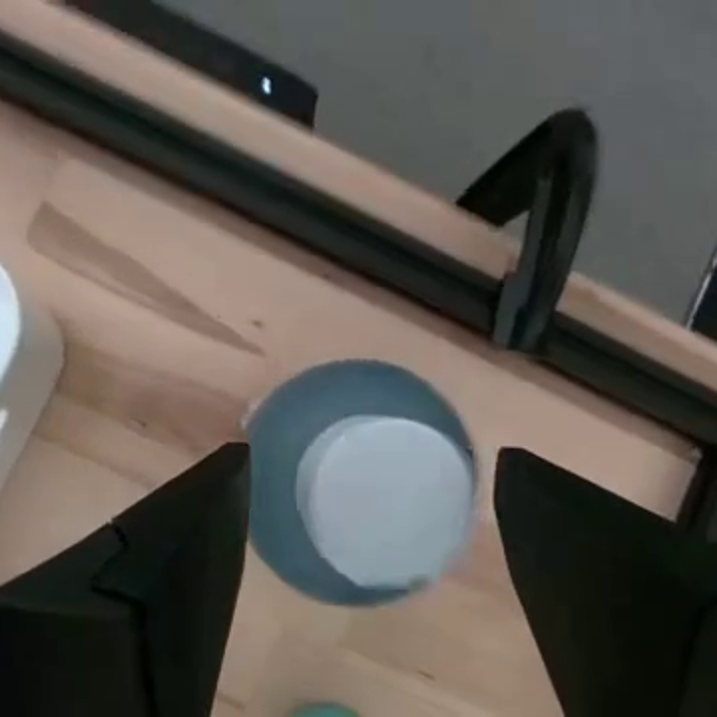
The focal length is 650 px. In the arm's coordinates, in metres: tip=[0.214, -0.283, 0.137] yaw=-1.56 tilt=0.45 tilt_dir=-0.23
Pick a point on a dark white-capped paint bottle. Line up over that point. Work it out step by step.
Dark white-capped paint bottle: pixel (361, 496)
Spot straight below the gripper: (370, 470)
Offset right in the picture ≈ -0.002 m
Offset up in the picture ≈ -0.004 m
Picture right, in the arm's axes = (cos(yaw), sin(yaw)) = (cos(-1.56), sin(-1.56)) = (0.011, -1.000)
Picture up, in the arm's axes = (-sin(yaw), cos(yaw)) = (1.000, 0.011)
Move = offset right × picture right + offset up × picture up = -0.002 × (0.011, -1.000) + (-0.004) × (1.000, 0.011) = (-0.004, 0.002) m
Goal = tip + move = (0.214, -0.283) + (-0.004, 0.002) = (0.210, -0.281) m
Distance to move = √((-0.004)² + 0.002²) = 0.004 m
Lined up to begin with (within 0.02 m)? 0.004 < 0.02, so yes
